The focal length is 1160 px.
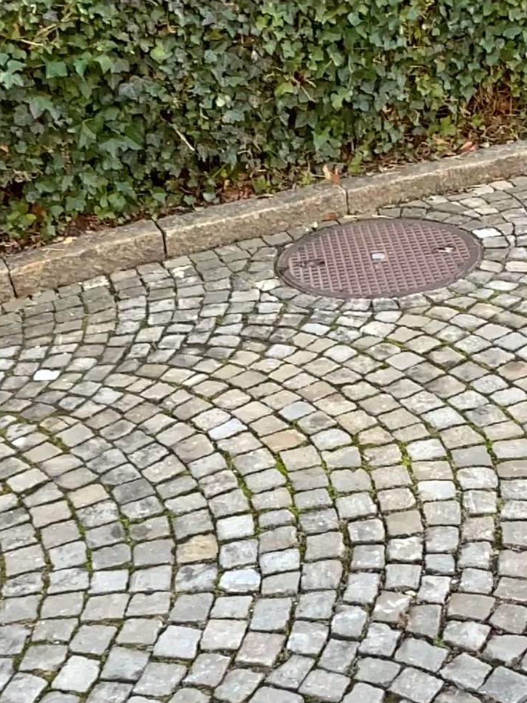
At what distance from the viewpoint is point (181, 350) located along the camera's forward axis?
3.70m

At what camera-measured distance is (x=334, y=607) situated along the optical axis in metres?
2.48

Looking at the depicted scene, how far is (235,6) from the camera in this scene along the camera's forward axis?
442 cm

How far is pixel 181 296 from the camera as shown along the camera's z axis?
4.07m

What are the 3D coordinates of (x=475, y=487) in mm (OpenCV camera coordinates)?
(521, 332, 2817)

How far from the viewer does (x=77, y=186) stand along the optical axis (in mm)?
4413

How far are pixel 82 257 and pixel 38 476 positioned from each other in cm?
141

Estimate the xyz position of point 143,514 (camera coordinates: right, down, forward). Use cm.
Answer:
(-30, 41, 290)

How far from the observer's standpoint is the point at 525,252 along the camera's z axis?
4.07m

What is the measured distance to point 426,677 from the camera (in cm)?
225

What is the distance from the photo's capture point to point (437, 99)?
4853 mm

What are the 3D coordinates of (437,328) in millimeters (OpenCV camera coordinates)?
(545, -71, 3620)

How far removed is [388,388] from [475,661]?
116 centimetres

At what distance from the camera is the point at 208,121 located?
4512 millimetres
